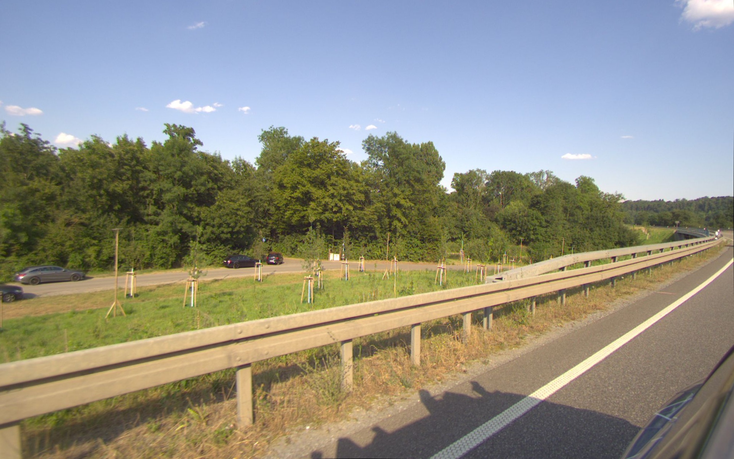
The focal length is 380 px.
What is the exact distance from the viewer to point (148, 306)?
2243 centimetres

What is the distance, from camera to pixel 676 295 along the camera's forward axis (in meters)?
8.28

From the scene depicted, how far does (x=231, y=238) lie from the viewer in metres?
46.2

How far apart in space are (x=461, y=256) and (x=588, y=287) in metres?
57.8

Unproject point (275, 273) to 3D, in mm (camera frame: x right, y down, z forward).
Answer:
(-9533, 5135, 41704)

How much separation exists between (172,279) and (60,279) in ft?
27.3

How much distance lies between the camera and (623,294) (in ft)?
27.6

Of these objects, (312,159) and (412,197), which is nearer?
(312,159)

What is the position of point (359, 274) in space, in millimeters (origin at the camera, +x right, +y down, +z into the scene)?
(-226, 4980, 39989)

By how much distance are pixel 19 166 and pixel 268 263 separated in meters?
28.5

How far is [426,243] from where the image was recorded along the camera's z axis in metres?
59.2

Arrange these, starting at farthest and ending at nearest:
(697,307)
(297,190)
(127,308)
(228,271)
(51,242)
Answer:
(297,190) > (228,271) > (51,242) > (127,308) > (697,307)

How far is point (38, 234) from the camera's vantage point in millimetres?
34201

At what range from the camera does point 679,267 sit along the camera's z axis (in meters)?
13.6

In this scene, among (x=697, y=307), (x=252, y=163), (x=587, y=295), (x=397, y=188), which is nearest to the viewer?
(x=697, y=307)

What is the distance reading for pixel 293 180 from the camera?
51.8 meters

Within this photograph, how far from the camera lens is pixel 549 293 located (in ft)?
27.6

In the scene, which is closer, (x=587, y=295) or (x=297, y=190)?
(x=587, y=295)

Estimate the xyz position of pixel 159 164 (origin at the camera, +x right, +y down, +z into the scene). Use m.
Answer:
(-21.41, -6.12, 40.05)

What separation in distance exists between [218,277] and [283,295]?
47.7 feet

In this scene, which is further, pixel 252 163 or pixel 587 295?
pixel 252 163

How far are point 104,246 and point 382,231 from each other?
35201 millimetres

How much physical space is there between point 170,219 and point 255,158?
22.6 meters
